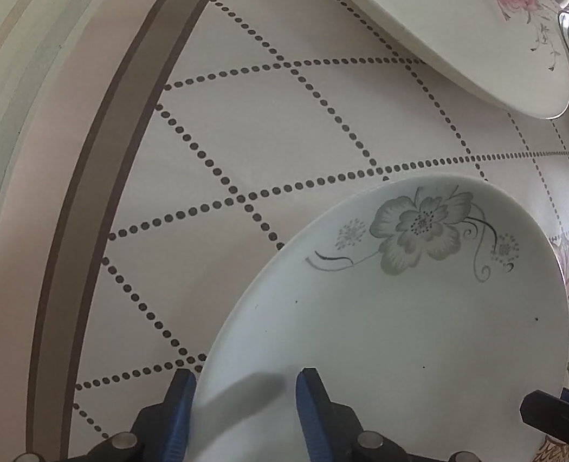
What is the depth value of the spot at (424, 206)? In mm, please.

114 millimeters from the camera.

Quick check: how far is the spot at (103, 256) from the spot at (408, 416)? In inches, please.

Approximately 5.9 inches.

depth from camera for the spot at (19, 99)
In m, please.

That's 0.106 meters.

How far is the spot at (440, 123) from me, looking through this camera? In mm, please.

Approximately 147 millimeters.

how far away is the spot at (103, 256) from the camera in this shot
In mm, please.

It's 111 millimeters away.

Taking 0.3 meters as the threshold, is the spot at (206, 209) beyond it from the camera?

no

